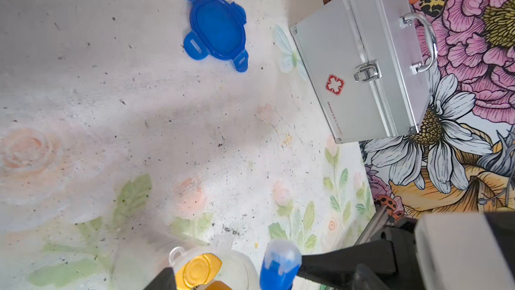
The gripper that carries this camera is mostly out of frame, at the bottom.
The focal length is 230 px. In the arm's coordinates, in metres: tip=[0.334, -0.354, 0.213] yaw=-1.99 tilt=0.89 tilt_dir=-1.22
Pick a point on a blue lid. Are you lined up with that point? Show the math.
Blue lid: at (217, 17)
Going straight down, the gripper lands at: (143, 217)
Error right in the picture ~ 0.085 m
Error up in the picture ~ 0.257 m
Picture right, in the arm's axes = (cos(yaw), sin(yaw)) = (cos(-1.99), sin(-1.99)) = (-0.407, -0.913)
Picture up, in the arm's axes = (-sin(yaw), cos(yaw)) = (0.913, -0.407)
Move = error right * picture right + error up * picture up = 0.085 * (-0.407, -0.913) + 0.257 * (0.913, -0.407) = (0.200, -0.182) m
New position = tip + move = (0.334, -0.354) + (0.200, -0.182) = (0.534, -0.536) m
Distance to move = sqrt(0.200**2 + (-0.182)**2) = 0.270 m
Lined up (within 0.02 m)? 0.270 >= 0.02, so no
